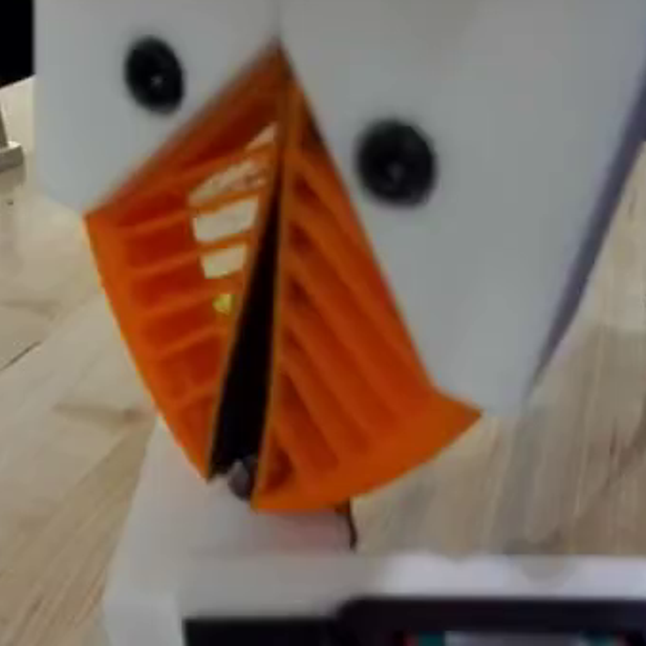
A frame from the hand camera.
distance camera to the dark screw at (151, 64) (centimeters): 11.4
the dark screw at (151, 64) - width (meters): 0.012
